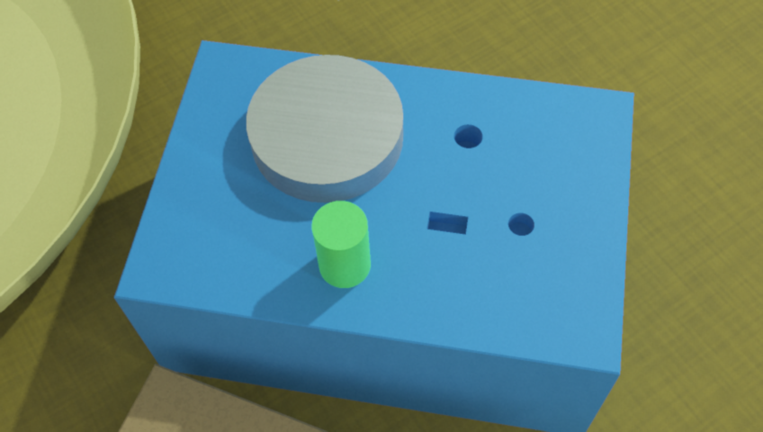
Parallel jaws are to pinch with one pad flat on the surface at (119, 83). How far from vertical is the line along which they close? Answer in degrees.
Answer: 32
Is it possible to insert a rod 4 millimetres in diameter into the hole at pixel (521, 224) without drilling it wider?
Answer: Yes
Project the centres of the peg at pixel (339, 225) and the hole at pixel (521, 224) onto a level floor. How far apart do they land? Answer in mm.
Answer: 56
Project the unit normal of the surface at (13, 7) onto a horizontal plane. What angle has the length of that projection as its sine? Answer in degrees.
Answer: 1
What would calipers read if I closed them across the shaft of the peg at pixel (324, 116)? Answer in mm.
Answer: 50
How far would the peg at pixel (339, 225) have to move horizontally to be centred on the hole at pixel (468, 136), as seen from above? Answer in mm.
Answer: 61
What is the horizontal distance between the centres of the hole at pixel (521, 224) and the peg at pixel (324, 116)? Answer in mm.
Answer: 70
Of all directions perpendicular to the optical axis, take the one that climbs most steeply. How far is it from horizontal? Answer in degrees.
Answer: 29
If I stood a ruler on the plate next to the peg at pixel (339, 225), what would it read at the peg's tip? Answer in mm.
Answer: 25
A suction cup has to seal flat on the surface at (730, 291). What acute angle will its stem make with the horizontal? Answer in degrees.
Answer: 90
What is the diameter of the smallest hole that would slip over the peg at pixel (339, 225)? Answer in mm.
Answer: 16
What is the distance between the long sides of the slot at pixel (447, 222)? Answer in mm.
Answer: 6
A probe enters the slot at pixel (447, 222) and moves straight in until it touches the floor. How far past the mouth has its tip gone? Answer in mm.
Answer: 6
